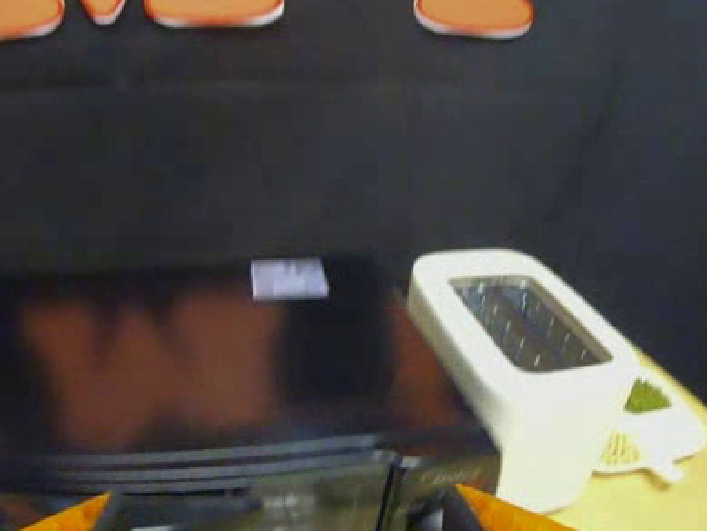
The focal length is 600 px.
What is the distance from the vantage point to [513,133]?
687 mm

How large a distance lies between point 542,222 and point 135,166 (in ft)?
1.668

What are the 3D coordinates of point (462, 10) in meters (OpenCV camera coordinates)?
(0.130, -0.325, 0.605)

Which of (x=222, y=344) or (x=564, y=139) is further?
(x=564, y=139)

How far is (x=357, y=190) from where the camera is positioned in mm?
675

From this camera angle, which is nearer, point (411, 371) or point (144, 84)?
point (411, 371)

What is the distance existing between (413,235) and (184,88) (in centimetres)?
33.1

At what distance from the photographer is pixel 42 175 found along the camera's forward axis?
0.587 meters

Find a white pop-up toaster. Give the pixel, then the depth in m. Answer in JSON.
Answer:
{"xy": [527, 353], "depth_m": 0.378}

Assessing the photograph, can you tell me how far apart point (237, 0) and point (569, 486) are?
58.5 cm

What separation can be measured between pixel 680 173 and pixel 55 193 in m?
0.824

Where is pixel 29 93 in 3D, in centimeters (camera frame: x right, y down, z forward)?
(-33.9, -21.2, 54.2)

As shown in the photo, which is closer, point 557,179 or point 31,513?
point 31,513

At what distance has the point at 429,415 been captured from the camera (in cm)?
24.7

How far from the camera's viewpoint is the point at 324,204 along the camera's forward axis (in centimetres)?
67.4

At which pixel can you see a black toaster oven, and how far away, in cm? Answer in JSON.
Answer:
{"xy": [173, 439], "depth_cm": 22.2}

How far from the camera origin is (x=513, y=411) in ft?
1.113

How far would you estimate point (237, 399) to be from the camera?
249 mm

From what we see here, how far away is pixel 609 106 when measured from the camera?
698 millimetres
